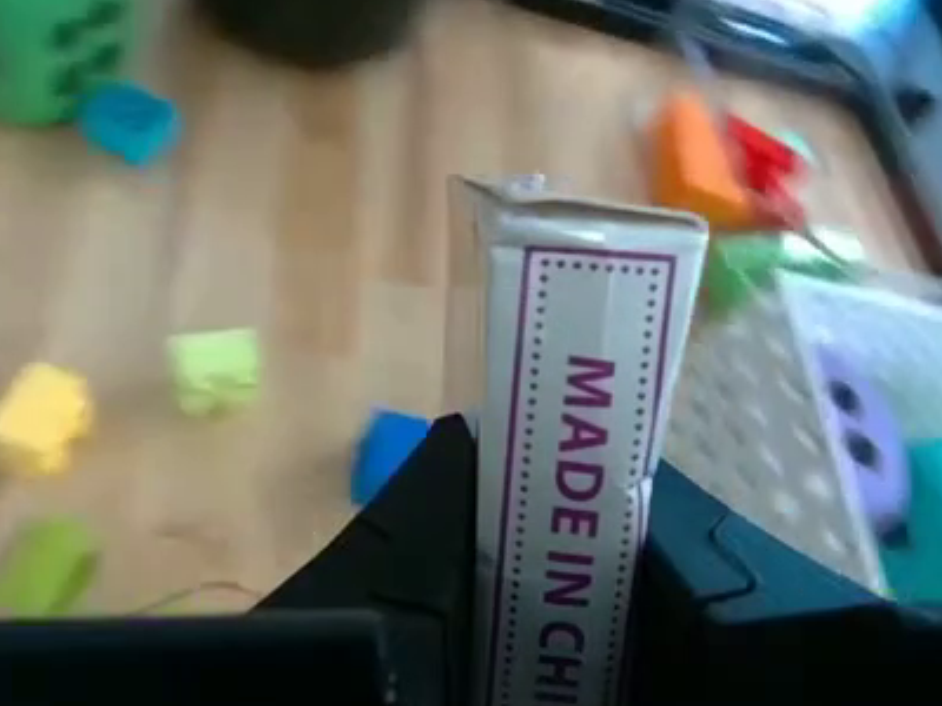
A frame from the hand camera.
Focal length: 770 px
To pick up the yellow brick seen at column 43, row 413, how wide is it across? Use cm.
2.7 centimeters

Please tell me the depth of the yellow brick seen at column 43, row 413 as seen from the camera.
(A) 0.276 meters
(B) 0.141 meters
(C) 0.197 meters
A

